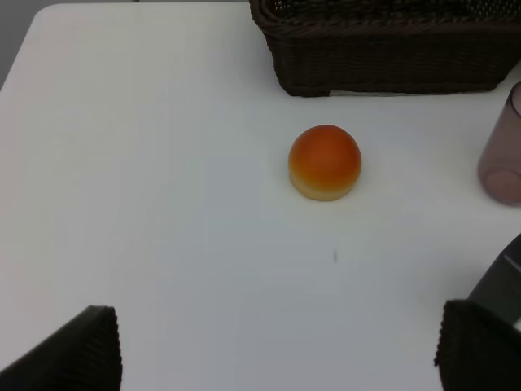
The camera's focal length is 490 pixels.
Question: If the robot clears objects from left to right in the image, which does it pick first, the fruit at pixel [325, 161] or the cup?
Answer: the fruit

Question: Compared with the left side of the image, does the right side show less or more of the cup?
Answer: more

